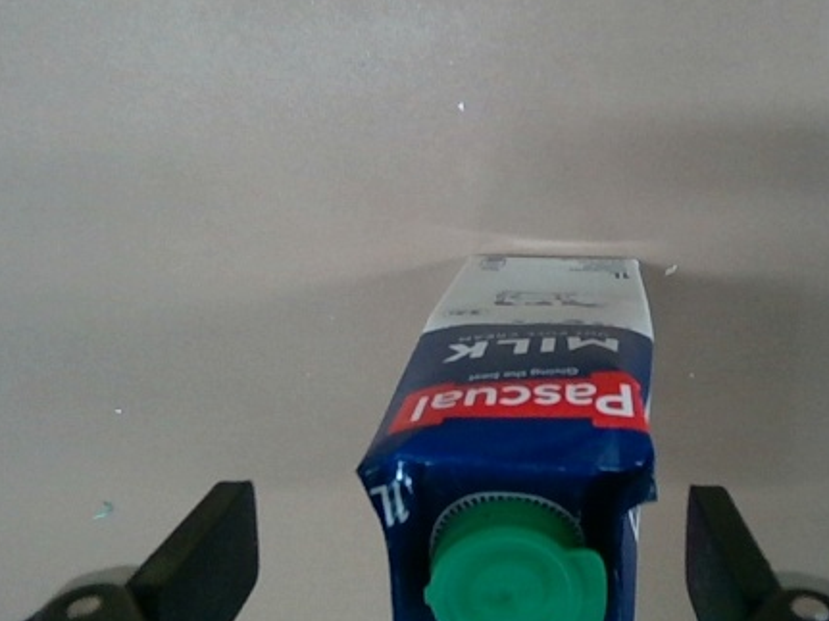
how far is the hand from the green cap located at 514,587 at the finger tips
Approximately 1.0 inches.

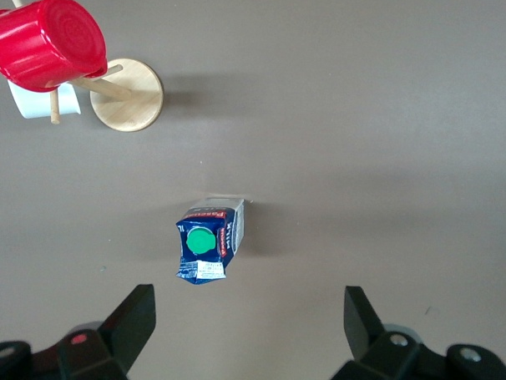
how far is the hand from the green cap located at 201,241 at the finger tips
Approximately 9.7 inches.

